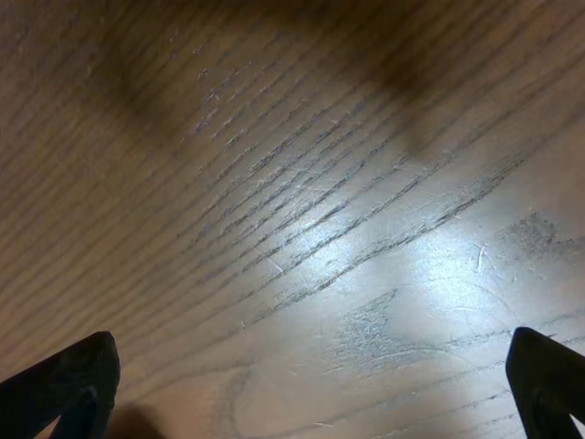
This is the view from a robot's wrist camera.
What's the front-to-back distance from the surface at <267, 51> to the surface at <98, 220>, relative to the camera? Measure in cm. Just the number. 3.3
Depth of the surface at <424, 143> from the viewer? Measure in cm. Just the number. 12.3
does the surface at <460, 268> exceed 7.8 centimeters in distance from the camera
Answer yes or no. yes
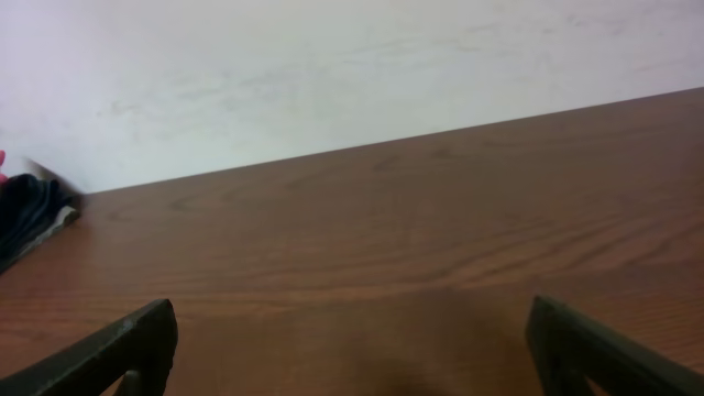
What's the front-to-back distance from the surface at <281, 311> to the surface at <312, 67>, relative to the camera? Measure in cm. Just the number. 20.8
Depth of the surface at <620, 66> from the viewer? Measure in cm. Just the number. 50.7
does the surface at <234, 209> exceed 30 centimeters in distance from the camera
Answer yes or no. yes
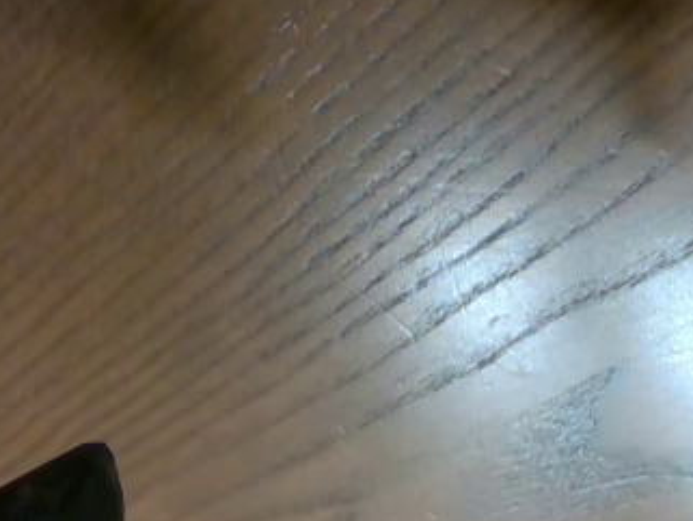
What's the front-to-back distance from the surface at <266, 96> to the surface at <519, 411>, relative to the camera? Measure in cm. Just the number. 2.3
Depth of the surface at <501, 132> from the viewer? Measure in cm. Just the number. 12.5
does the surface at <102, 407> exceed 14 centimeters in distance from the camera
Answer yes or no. yes
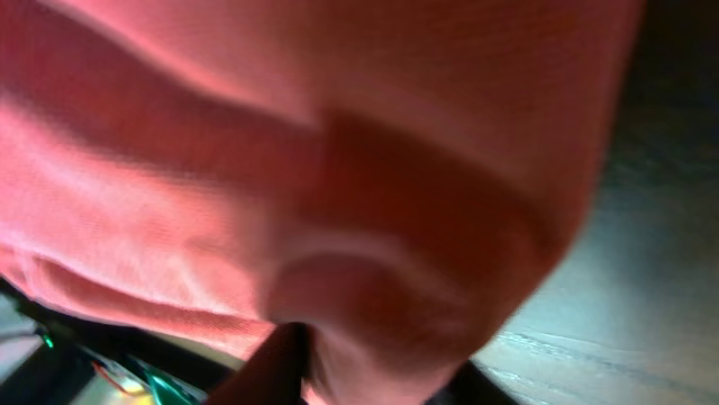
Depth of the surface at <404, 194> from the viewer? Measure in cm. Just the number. 6.4
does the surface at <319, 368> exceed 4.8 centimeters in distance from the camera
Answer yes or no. yes
